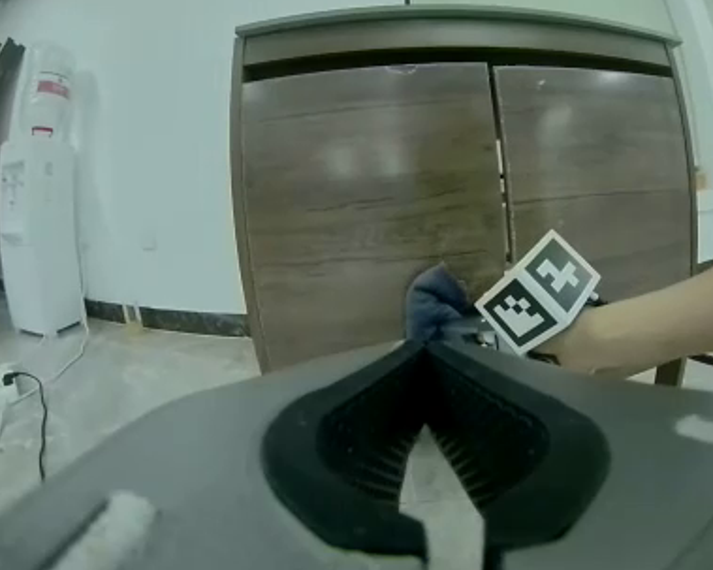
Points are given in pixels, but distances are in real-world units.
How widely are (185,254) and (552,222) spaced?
1.156m

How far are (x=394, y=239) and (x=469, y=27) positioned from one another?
0.326m

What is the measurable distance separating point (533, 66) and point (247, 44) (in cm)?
43.0

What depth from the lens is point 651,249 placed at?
303 millimetres

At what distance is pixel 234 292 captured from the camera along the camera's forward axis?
1.040 meters

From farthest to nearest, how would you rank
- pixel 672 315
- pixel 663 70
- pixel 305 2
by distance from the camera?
1. pixel 305 2
2. pixel 663 70
3. pixel 672 315

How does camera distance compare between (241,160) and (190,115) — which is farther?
(190,115)

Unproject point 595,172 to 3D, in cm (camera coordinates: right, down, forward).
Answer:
(34.1, -14.5, 29.1)

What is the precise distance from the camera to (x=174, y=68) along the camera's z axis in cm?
83.7

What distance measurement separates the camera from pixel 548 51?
9.88 inches

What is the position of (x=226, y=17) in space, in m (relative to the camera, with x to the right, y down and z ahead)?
(-0.563, -0.951, 0.752)

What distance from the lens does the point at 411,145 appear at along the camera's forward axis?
32.9 centimetres

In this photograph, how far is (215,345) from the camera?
103.9 cm

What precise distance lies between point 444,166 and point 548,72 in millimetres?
218

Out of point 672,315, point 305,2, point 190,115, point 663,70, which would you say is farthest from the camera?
point 190,115

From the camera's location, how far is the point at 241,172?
0.370 metres

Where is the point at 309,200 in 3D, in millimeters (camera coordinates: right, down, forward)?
(-65, -110, 368)

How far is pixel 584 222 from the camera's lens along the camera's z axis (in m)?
0.316

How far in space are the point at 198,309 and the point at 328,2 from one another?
1233mm

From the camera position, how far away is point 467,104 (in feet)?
0.987

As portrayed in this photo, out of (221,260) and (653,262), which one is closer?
(653,262)

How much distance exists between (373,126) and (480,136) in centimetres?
14.6

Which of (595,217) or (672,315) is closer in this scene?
(672,315)
